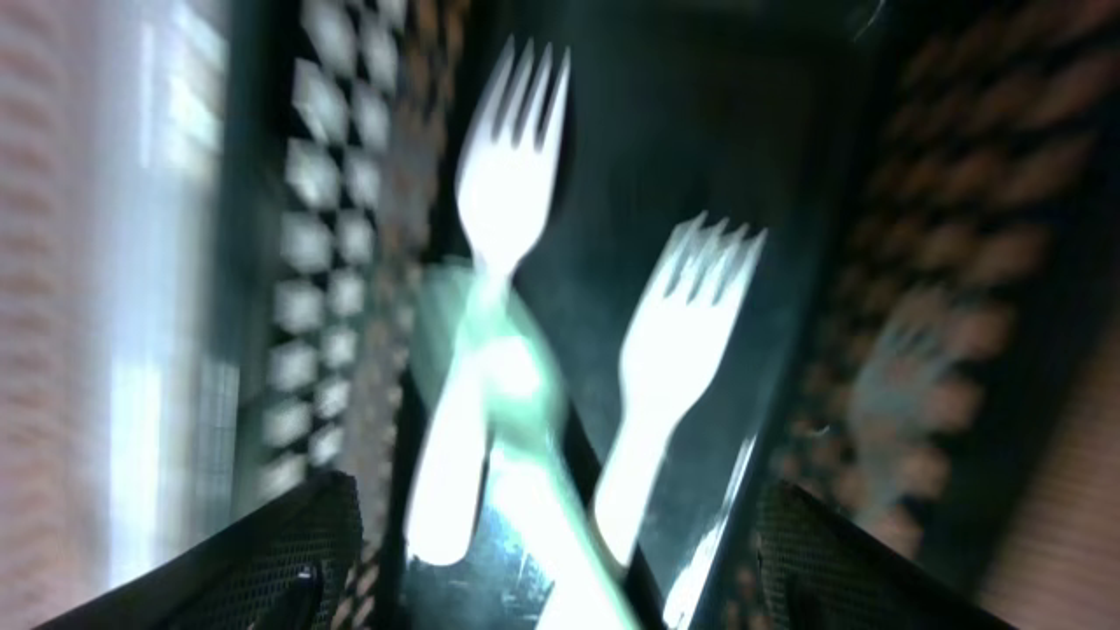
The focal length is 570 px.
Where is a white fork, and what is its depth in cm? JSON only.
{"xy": [511, 151], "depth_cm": 15.1}
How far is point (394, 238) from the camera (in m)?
0.151
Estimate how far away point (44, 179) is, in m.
0.192
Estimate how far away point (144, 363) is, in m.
0.201
